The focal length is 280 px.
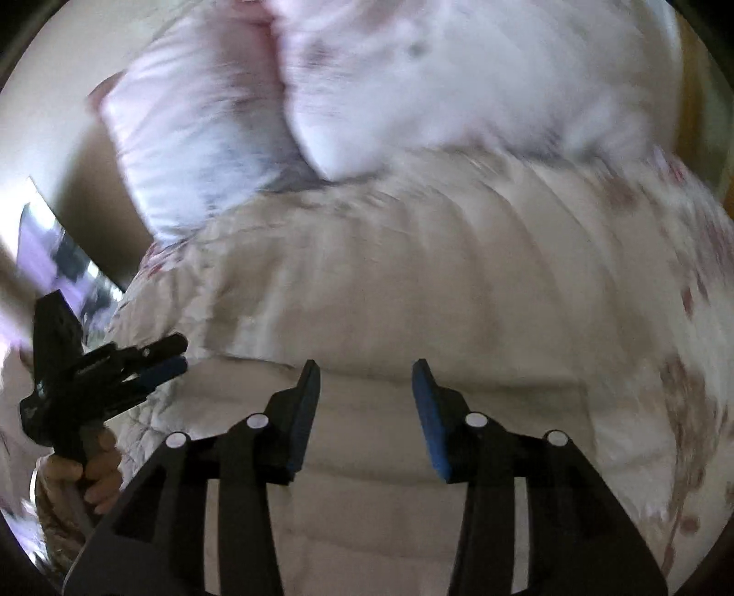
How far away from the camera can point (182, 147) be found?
316mm

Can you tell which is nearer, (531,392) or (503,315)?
(531,392)

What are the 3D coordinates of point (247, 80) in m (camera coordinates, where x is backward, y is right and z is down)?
(-0.264, -0.156, -0.288)

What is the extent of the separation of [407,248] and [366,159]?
0.14 meters

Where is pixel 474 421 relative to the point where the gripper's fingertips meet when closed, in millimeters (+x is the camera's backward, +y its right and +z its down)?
(55, 31, 0)

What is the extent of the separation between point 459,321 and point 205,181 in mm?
406

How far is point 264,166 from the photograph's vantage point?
341 mm

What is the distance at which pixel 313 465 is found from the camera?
0.490 ft

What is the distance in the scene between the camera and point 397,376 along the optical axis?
0.578ft

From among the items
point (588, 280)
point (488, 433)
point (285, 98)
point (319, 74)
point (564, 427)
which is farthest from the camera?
point (285, 98)

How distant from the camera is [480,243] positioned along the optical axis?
22.7cm

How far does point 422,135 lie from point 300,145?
171 millimetres

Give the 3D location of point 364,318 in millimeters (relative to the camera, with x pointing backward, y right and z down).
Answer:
(-215, 0, 15)

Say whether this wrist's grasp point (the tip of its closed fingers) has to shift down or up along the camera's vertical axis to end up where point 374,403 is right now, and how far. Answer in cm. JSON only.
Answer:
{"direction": "down", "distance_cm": 2.9}

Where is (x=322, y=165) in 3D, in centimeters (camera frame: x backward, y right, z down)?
(-33.7, -5.6, -17.4)

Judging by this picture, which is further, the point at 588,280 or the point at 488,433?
the point at 588,280

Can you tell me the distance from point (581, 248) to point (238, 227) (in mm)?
386

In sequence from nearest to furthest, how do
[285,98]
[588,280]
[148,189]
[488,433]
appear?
[488,433]
[588,280]
[285,98]
[148,189]

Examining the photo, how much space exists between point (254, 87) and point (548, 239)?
39.0cm

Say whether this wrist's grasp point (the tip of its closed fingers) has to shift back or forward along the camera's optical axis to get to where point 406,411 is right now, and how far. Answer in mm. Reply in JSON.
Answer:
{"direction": "forward", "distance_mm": 30}

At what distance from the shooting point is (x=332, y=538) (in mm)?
118

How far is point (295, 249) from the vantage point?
29.3 cm

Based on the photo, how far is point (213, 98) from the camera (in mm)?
270

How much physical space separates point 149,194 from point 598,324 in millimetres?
641

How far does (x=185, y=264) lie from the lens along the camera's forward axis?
357mm

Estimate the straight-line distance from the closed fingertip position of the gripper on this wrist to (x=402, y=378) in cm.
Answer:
5.2

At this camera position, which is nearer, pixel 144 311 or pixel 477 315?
pixel 477 315
